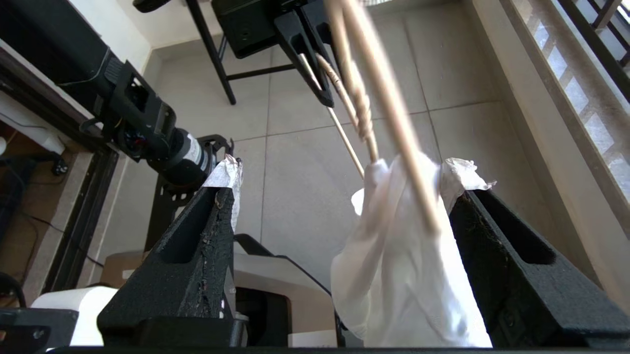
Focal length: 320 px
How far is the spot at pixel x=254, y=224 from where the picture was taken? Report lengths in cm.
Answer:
107.9 centimeters
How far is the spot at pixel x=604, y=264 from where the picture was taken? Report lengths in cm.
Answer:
70.8 centimeters
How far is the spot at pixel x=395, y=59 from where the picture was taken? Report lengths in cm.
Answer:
132.4 centimeters
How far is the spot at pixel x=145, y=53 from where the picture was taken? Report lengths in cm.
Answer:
153.2 centimeters
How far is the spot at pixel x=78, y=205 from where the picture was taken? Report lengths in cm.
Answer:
121.5 centimeters
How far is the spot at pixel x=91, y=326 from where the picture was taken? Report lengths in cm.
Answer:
27.5 centimeters
